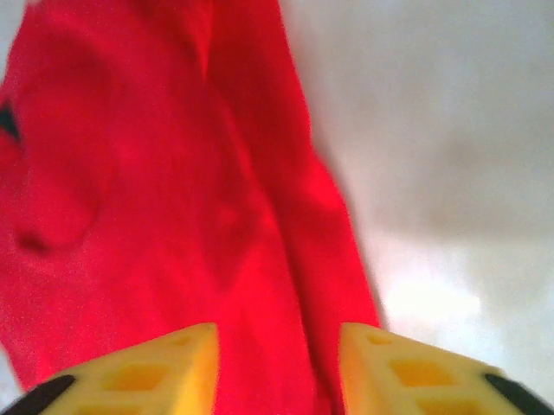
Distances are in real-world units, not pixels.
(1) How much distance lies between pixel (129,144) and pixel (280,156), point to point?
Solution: 6.3cm.
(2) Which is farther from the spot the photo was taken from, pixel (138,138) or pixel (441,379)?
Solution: Pixel (138,138).
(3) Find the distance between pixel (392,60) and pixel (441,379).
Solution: 8.0cm.
